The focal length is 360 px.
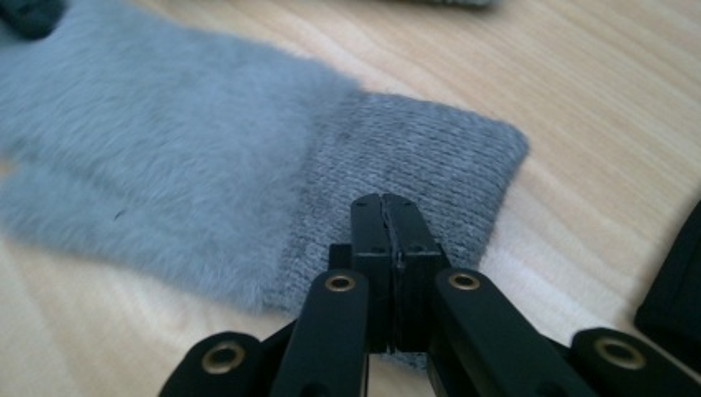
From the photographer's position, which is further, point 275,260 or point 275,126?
point 275,126

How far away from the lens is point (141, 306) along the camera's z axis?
0.125 meters

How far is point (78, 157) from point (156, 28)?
0.236 feet

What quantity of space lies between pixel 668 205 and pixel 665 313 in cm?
4.6

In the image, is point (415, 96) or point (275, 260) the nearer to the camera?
point (275, 260)

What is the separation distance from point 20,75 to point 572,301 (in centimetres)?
21.1

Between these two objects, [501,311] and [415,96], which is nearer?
[501,311]

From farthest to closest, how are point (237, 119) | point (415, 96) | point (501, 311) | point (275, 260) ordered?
point (415, 96), point (237, 119), point (275, 260), point (501, 311)

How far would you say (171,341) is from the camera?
0.396 feet

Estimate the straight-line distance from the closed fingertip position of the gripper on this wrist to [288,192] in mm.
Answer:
33

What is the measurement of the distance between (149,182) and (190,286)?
3.8cm

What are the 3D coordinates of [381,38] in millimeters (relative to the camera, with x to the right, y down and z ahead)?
(15, -77, 173)

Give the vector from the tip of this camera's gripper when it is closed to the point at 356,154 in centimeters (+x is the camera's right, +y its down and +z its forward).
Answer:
(-0.7, -2.1, 1.1)

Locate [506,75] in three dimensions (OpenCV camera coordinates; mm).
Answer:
(72, -56, 164)

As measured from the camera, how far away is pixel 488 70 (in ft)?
0.542

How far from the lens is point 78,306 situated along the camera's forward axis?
12.5 centimetres

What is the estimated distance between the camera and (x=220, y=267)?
0.363ft

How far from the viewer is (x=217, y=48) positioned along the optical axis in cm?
16.0

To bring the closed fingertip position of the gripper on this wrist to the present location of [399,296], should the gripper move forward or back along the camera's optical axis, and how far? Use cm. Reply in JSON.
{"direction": "back", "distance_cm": 3.7}

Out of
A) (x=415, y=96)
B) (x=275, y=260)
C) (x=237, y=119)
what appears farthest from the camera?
(x=415, y=96)

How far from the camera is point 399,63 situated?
0.167 metres

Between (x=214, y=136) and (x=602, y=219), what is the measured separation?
15.0 centimetres

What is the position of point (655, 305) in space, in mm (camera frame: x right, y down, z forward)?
(101, 35, 117)

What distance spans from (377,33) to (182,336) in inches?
6.09

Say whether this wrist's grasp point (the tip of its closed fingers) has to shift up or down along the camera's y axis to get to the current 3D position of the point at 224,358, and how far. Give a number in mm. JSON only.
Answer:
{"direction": "down", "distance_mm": 18}

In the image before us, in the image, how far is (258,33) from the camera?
176 mm

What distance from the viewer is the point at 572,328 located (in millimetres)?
121
